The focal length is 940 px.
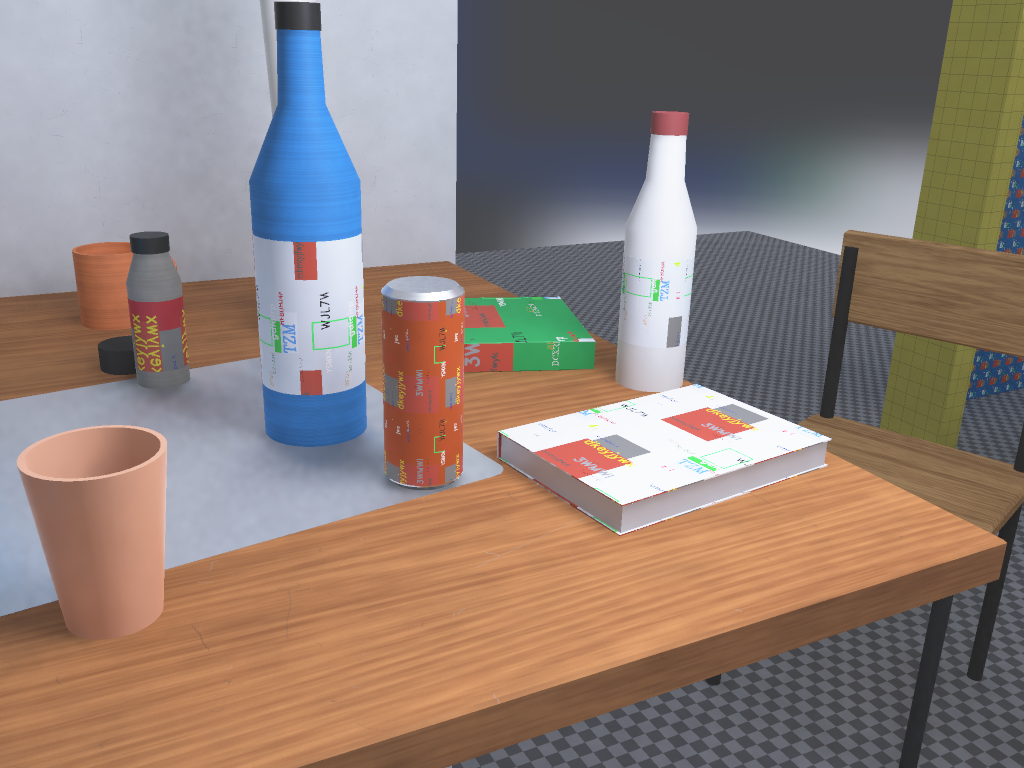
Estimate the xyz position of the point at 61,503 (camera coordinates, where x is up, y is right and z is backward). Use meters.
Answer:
(-0.054, -0.203, -0.426)

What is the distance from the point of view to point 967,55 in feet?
8.525

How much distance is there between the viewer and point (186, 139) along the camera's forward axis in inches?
42.73

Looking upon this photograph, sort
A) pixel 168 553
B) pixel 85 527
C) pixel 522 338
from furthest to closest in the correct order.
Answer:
pixel 522 338 → pixel 168 553 → pixel 85 527

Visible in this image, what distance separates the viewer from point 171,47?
104.8cm

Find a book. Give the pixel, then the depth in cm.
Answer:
[660, 455], 63.6 cm

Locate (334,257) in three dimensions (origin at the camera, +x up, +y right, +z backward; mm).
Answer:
(87, -122, -646)

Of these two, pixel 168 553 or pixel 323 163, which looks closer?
pixel 168 553

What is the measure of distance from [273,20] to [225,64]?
243 millimetres

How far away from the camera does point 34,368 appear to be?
82.9 cm

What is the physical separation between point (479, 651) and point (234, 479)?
250 mm

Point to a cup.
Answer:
(101, 524)

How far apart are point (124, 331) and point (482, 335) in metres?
0.367

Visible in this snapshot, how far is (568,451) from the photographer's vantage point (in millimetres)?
638

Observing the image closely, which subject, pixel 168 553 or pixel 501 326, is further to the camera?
pixel 501 326

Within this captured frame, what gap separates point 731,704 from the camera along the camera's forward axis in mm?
1807

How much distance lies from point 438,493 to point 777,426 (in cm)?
25.6

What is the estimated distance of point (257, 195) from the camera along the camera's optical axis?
2.084ft

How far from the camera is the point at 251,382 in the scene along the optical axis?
2.657ft
